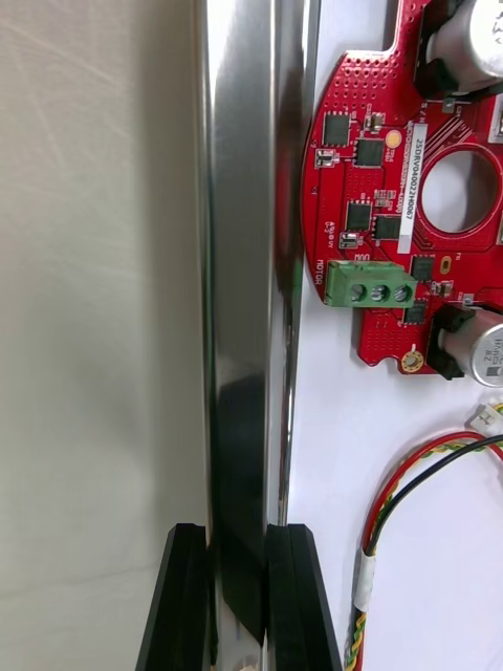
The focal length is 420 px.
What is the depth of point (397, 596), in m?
0.161
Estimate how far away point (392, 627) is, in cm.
16.7
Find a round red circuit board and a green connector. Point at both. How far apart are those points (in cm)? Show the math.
Round red circuit board: pixel (388, 199), depth ≈ 10.3 cm
Green connector: pixel (371, 284), depth ≈ 10.5 cm
Offset across the image ≈ 2.2 cm
Depth offset = 10.5 − 10.3 = 0.2 cm
Straight-line distance = √(offset across the image² + depth offset²) = √(2.2² + 0.2²) = 2.2 cm
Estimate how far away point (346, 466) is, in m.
0.135
